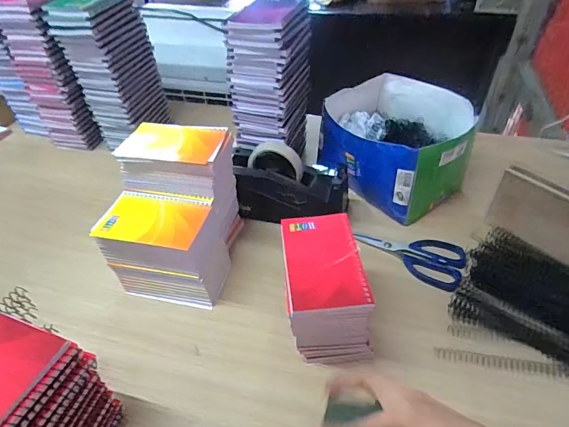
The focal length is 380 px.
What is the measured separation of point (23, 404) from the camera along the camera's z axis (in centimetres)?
29.1

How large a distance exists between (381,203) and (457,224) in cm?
12.5

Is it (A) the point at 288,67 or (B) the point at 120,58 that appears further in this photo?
(B) the point at 120,58

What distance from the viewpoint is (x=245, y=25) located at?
549 millimetres

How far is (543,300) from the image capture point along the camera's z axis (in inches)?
19.08

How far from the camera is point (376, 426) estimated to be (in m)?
0.286

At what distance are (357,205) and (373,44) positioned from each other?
193.6cm

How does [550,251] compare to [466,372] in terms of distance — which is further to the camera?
[550,251]

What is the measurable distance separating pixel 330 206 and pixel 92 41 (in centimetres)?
48.4

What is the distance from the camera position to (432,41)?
218.0 cm

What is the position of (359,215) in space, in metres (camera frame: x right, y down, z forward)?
(0.126, 0.003, 0.644)

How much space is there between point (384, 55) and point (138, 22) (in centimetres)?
190.8

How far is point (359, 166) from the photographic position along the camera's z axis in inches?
24.49

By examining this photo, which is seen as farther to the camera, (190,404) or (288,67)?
(288,67)

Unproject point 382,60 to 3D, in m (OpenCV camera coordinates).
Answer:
(0.596, -0.929, 2.338)

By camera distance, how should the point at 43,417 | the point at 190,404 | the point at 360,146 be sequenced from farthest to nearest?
the point at 360,146 > the point at 190,404 > the point at 43,417

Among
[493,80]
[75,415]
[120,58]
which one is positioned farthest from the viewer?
[493,80]

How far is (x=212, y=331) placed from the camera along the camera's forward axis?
0.499 m

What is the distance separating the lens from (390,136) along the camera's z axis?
699 mm

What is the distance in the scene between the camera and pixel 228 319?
0.512m

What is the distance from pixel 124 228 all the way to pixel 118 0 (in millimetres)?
439

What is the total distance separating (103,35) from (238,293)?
0.496 metres

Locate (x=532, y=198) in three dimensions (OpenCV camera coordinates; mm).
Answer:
(339, -20, 525)
